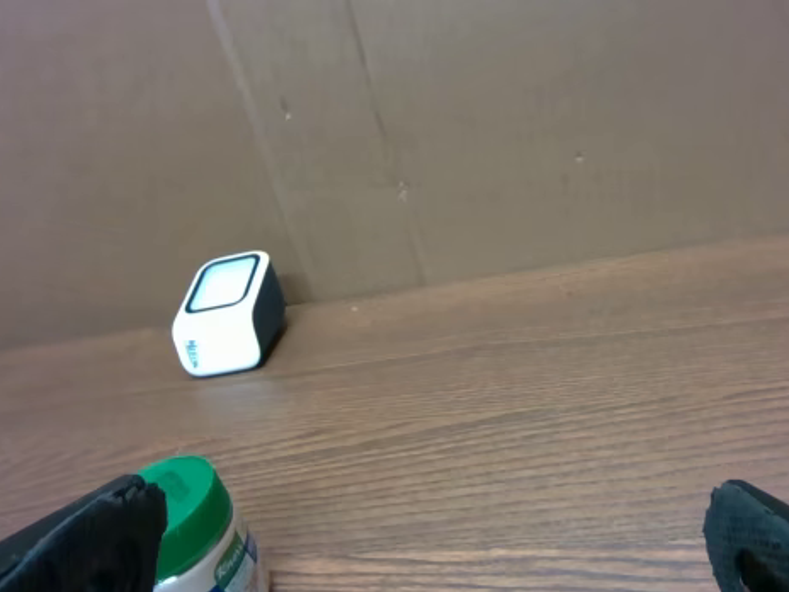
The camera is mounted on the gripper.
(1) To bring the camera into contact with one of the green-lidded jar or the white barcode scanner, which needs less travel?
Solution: the green-lidded jar
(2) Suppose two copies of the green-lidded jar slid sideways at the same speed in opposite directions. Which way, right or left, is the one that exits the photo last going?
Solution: right
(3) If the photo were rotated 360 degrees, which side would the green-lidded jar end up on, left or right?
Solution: left
